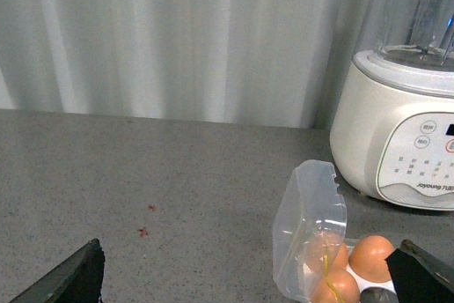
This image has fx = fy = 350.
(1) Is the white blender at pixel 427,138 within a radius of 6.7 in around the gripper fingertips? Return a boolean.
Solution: false
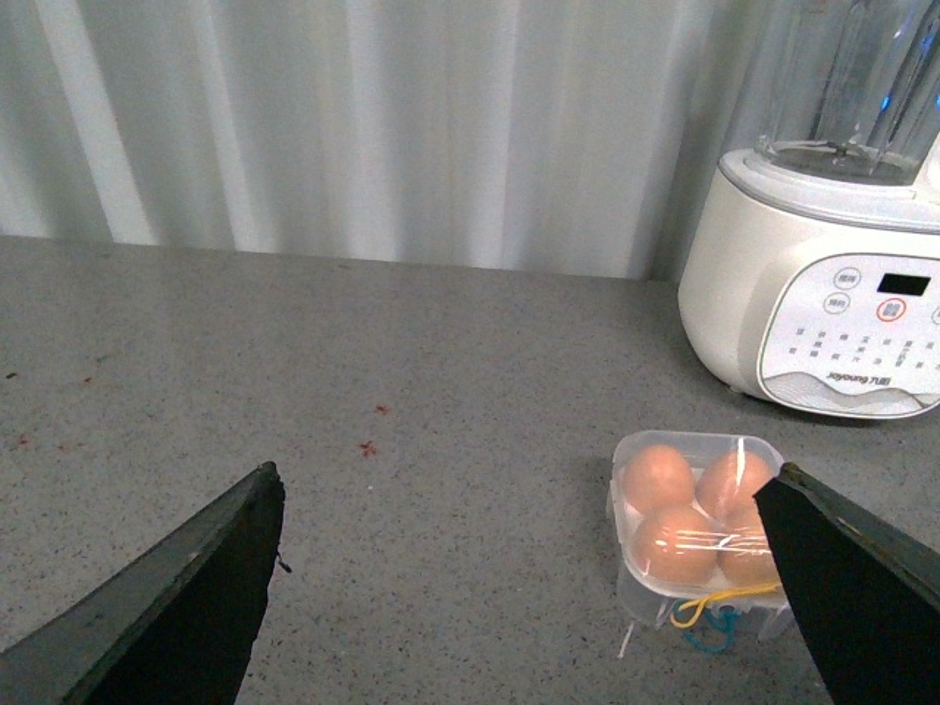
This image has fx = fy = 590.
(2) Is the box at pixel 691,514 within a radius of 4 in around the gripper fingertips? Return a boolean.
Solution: false
